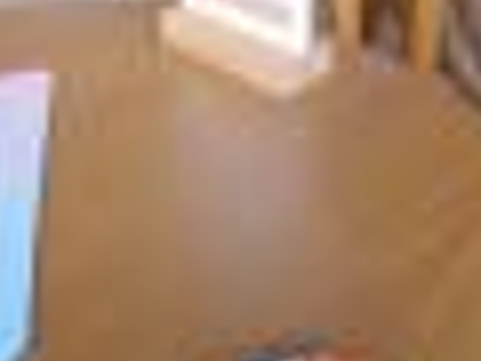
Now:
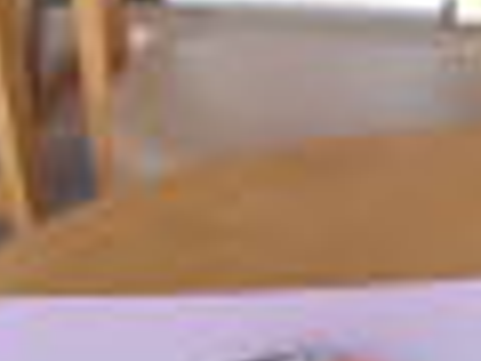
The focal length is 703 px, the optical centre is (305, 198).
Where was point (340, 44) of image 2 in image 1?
out of view
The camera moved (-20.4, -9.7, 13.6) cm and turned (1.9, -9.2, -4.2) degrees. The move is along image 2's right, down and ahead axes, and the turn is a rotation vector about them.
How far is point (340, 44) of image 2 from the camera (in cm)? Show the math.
Same point in image 1: out of view, so can't triangulate
Estimated depth ~ 64.8 cm
